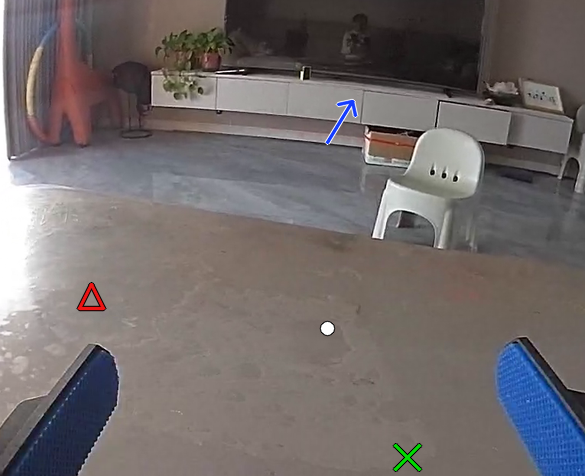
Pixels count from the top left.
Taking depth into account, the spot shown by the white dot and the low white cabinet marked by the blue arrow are two hundred thirty-three centimetres apart.
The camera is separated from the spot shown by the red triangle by fifty-three centimetres.
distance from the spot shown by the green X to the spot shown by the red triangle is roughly thirty-nine centimetres
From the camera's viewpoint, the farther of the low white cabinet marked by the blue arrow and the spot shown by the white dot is the low white cabinet marked by the blue arrow.
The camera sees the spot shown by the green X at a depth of thirty-seven centimetres.
